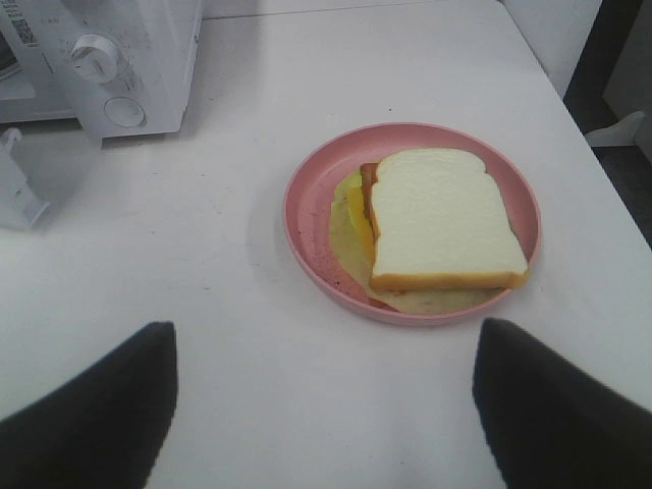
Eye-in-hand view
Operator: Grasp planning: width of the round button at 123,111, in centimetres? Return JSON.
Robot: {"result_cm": 3.5}
